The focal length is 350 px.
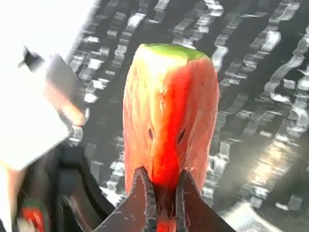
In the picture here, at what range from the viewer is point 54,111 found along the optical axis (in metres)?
0.141

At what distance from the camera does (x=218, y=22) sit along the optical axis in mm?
494

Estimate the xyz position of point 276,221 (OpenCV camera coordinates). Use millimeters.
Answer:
(147, 126, 399)

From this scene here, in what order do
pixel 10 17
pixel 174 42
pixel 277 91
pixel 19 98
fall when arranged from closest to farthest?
pixel 19 98
pixel 277 91
pixel 174 42
pixel 10 17

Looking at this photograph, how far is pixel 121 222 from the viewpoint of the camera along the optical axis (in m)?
0.088

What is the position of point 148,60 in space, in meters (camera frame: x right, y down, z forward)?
(-0.002, -0.017, 0.110)

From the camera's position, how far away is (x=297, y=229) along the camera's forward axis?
1.259 ft

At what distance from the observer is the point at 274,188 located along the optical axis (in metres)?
0.408

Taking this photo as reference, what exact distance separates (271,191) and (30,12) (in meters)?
0.515

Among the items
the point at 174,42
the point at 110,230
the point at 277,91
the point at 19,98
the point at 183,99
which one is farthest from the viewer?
the point at 174,42

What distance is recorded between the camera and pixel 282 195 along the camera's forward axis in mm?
401

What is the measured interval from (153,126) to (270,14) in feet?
1.292

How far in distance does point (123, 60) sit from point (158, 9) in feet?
0.333

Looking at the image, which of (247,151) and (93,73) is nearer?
(247,151)

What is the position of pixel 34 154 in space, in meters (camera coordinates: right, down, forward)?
(-0.051, 0.016, 0.149)

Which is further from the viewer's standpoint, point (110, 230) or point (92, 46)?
point (92, 46)

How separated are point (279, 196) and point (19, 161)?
0.337 m

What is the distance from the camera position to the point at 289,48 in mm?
426

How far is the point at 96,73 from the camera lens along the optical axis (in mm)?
625

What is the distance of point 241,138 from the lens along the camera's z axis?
0.443 metres

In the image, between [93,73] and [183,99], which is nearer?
[183,99]

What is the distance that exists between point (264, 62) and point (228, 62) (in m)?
0.051

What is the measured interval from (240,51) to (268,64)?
0.046 meters
